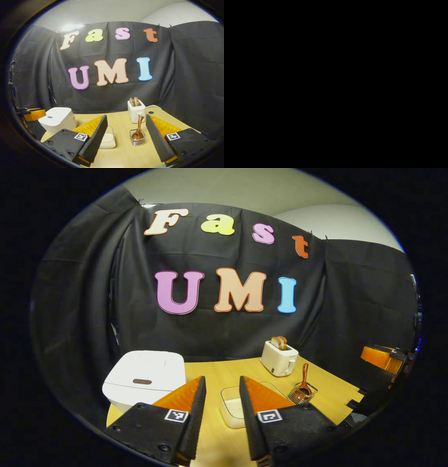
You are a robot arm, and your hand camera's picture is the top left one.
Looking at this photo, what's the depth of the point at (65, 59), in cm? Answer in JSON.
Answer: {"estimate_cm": 86.2}
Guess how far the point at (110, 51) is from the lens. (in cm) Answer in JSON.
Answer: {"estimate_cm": 84.8}
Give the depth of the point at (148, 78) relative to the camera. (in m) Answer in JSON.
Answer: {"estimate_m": 0.861}
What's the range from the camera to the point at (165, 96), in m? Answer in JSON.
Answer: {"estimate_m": 0.863}
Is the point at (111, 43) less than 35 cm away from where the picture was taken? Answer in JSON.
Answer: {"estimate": false}
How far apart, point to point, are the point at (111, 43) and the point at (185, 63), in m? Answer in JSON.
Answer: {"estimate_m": 0.954}
